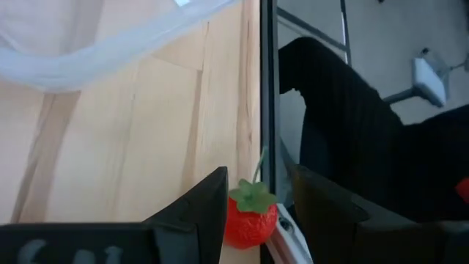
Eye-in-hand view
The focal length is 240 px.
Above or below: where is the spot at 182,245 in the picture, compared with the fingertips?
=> In the picture, the spot at 182,245 is below the fingertips.
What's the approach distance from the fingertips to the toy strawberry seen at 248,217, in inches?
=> Looks like 0.6 in.
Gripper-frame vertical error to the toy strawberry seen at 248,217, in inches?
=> The gripper should go 1.4 in down.
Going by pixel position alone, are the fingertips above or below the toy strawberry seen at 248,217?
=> The fingertips appear above the toy strawberry seen at 248,217 in the picture.
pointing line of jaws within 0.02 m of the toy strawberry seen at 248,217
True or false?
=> false
